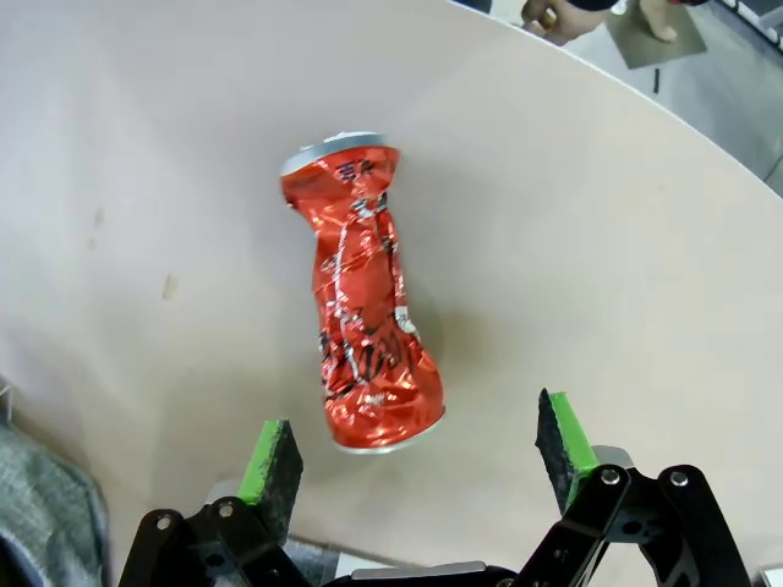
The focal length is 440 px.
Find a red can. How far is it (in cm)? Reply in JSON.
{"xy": [361, 294], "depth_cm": 16.9}
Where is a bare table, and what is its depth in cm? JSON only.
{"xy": [146, 146], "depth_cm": 19.8}
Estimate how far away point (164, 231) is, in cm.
20.3
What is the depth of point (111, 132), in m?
0.196
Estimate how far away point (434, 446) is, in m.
0.219
